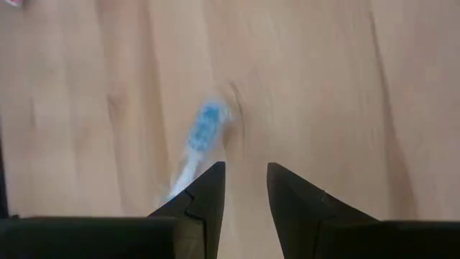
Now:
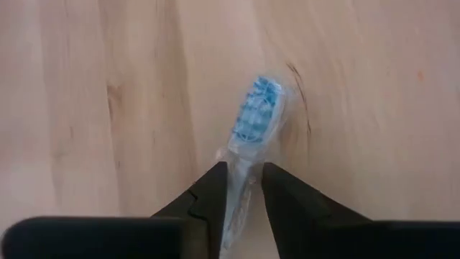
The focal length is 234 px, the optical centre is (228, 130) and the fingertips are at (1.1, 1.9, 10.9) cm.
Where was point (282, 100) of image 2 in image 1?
[224, 117]
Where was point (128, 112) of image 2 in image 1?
[122, 117]
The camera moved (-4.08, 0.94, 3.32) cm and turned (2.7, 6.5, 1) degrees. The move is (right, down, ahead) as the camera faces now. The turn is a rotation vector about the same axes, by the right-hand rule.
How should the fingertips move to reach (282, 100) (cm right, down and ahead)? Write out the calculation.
Match in image 1: (224, 117)
Lens distortion: small
Without the rotation = (224, 117) rotated by (-2.7, -6.5, -1) degrees = (197, 128)
Shift in x = 197 - 282 = -85 px
Pixels from centre = 197 - 228 = -31 px
Depth = (focal length * move right - pixels from centre * move ahead) / shift = (234 * (-4.08) - (-31) * 3.32) / (-85) = (-954.72 - (-102.92)) / (-85) = -851.8 / (-85) = 10.0 cm
Right of the camera = (x - centre x) * depth / focal length = (282 - 228) * 10.0 / 234 = 2.3 cm
Down from the camera = (y - centre y) * depth / focal length = (100 - 130) * 10.0 / 234 = -1.3 cm
Offset = (right, down, depth) - fingertips = (2.3, -1.3, 10.0) - (1.1, 1.9, 10.9) = (1.2, -3.2, -0.9) cm
If I closed now, would that point be between the fingertips? no
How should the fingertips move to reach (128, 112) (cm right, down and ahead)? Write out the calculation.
Match in image 1: (122, 117)
Lens distortion: small
Without the rotation = (122, 117) rotated by (-2.7, -6.5, -1) degrees = (88, 130)
Shift in x = 88 - 128 = -40 px
Pixels from centre = 88 - 228 = -140 px
Depth = (focal length * move right - pixels from centre * move ahead) / shift = (234 * (-4.08) - (-140) * 3.32) / (-40) = (-954.72 - (-464.8)) / (-40) = -489.92 / (-40) = 12.2 cm
Right of the camera = (x - centre x) * depth / focal length = (128 - 228) * 12.2 / 234 = -5.2 cm
Down from the camera = (y - centre y) * depth / focal length = (112 - 130) * 12.2 / 234 = -0.9 cm
Offset = (right, down, depth) - fingertips = (-5.2, -0.9, 12.2) - (1.1, 1.9, 10.9) = (-6.3, -2.8, 1.3) cm
If I closed now, would that point be between the fingertips? no
